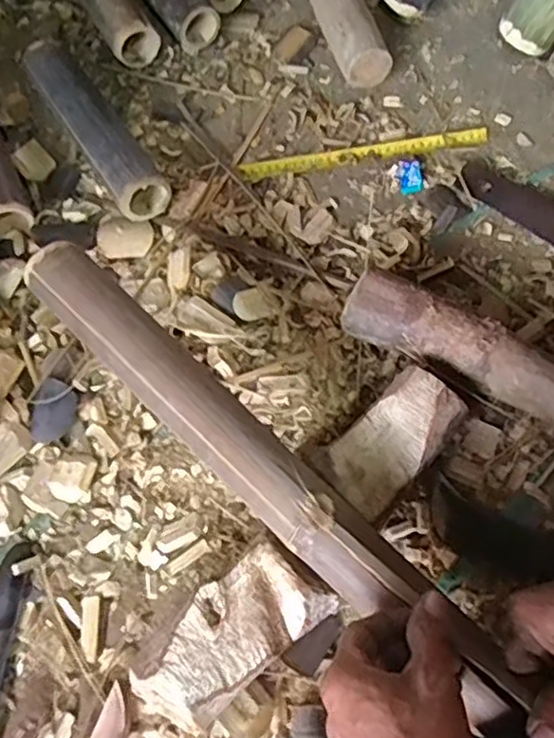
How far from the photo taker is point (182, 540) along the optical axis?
57.7 centimetres

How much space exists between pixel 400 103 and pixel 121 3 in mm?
353

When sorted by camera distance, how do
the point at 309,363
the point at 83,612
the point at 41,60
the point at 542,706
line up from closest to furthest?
the point at 542,706 < the point at 83,612 < the point at 309,363 < the point at 41,60

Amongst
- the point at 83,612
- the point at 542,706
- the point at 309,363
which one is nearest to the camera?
the point at 542,706

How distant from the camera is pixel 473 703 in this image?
1.502 ft

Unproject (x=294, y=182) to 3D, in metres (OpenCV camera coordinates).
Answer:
(0.020, -0.209, 0.721)

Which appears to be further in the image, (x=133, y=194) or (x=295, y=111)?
(x=295, y=111)

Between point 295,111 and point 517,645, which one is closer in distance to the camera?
point 517,645

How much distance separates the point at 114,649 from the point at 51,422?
209 millimetres

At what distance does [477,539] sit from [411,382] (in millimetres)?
146

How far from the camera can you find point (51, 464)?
0.612 metres

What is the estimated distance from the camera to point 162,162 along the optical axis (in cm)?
74.5

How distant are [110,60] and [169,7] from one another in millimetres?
99

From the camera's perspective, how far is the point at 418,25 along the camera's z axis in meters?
0.795

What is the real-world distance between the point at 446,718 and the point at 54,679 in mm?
326

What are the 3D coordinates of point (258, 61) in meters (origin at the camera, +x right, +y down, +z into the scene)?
(-0.023, -0.384, 0.794)

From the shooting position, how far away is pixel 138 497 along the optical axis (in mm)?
596

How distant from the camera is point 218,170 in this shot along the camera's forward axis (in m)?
0.726

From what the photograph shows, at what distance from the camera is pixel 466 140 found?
727mm

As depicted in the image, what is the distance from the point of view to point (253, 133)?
2.476 feet

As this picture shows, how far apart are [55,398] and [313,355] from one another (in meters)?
0.244

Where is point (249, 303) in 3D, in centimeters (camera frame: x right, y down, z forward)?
(-2.7, -6.6, 65.3)

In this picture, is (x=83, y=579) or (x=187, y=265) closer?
(x=83, y=579)
